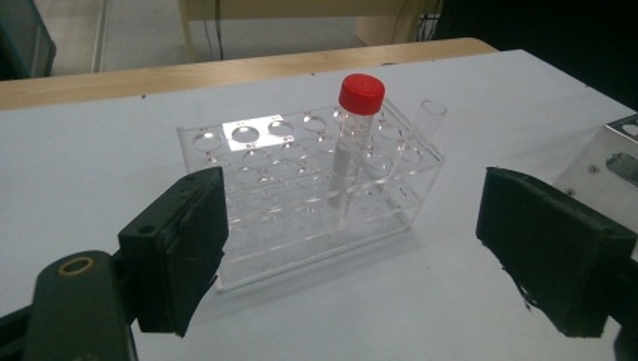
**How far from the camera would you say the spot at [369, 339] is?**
0.197 m

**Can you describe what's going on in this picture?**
A clear plastic rack with rows of holes sits on a white tabletop, holding a transparent tube with a red cap and another clear tube near its far corner. Two dark gripper fingers reach in from either side, and part of a metal object shows at the right edge.

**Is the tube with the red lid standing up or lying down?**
It is standing roughly upright in the rack.

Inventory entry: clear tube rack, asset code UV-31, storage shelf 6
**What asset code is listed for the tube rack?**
UV-31

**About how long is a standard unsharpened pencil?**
A standard unsharpened pencil is about 19 centimetres long, or roughly 7.5 inches.

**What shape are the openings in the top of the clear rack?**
The openings in the top of the rack are round.

